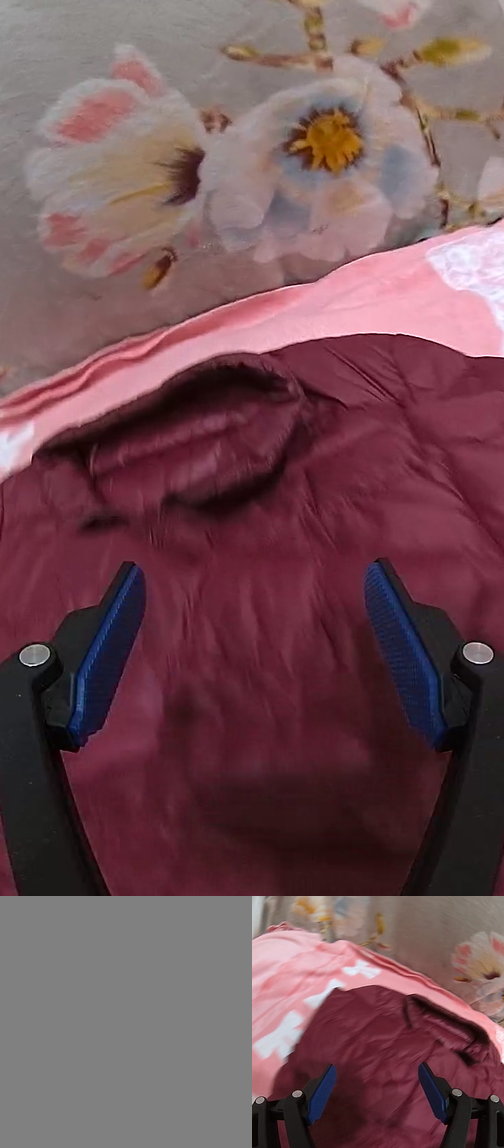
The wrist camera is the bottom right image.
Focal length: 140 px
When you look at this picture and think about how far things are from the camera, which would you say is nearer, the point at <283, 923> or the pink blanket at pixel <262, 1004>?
pink blanket at pixel <262, 1004>
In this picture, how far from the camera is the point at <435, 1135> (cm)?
13.8
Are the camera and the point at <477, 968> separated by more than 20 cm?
yes
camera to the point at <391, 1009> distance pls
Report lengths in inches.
11.5
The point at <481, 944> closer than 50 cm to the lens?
yes
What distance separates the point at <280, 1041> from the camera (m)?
0.195
